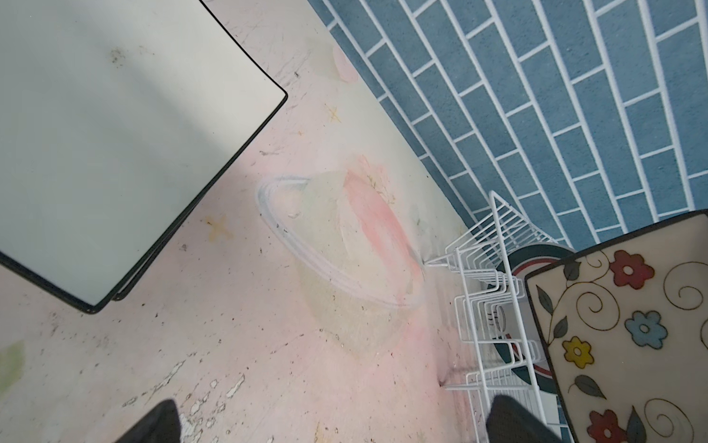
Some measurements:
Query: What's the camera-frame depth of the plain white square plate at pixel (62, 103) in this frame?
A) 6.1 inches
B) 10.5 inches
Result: A
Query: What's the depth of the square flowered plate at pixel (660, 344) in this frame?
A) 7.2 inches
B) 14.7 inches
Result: B
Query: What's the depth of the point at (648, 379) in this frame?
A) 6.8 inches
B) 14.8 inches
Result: B
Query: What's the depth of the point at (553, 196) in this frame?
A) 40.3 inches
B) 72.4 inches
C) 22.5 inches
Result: C
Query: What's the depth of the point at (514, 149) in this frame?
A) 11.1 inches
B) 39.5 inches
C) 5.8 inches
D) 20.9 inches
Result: D
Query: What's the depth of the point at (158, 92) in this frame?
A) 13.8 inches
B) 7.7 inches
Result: B
